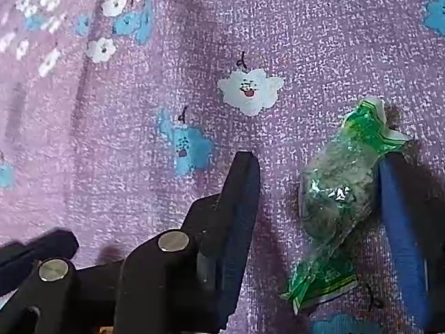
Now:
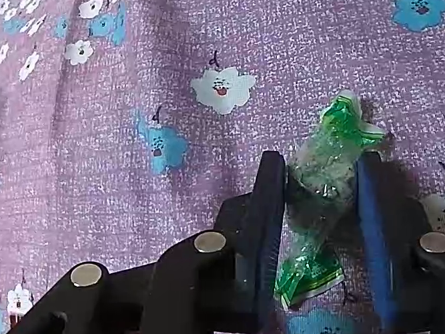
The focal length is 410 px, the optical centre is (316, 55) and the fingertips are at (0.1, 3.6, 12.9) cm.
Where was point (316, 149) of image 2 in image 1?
[334, 154]
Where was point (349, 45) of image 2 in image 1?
[380, 48]
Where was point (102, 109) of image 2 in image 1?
[124, 107]
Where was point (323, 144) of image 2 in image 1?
[342, 149]
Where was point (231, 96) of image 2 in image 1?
[258, 98]
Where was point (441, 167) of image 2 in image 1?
out of view
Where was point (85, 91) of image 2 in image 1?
[106, 89]
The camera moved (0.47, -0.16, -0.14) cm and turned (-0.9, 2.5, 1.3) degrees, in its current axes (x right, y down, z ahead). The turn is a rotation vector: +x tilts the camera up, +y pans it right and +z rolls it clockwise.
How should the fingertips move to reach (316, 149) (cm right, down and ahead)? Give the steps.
Same point in image 1: (334, 154)
Lens distortion: small
Corrected for the turn = (334, 154) rotated by (0.9, -2.5, -1.3) degrees = (318, 147)
Parallax in x = 318 - 316 = 2 px, too small to triangulate
Depth ≈ 13.5 cm
Right of the camera = (x - centre x) * depth / focal length = (316 - 316) * 13.5 / 410 = 0.0 cm
Down from the camera = (y - centre y) * depth / focal length = (149 - 55) * 13.5 / 410 = 3.1 cm
Offset = (right, down, depth) - fingertips = (0.0, 3.1, 13.5) - (0.1, 3.6, 12.9) = (-0.1, -0.5, 0.6) cm
Between the fingers? maybe
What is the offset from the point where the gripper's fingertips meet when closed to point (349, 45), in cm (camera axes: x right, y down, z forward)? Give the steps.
Same point in image 1: (380, 48)
Lens distortion: small
Corrected for the turn = (380, 48) rotated by (0.9, -2.5, -1.3) degrees = (362, 40)
Parallax in x = 362 - 349 = 13 px
Pixels from centre = 362 - 316 = 46 px
Depth = (focal length * move right - pixels from centre * move ahead) / parallax = (410 * 0.47 - 46 * (-0.14)) / 13 = (192.7 - (-6.44)) / 13 = 199.14 / 13 = 15.3 cm
Right of the camera = (x - centre x) * depth / focal length = (349 - 316) * 15.3 / 410 = 1.2 cm
Down from the camera = (y - centre y) * depth / focal length = (45 - 55) * 15.3 / 410 = -0.4 cm
Offset = (right, down, depth) - fingertips = (1.2, -0.4, 15.3) - (0.1, 3.6, 12.9) = (1.1, -4.0, 2.4) cm
Between the fingers? no
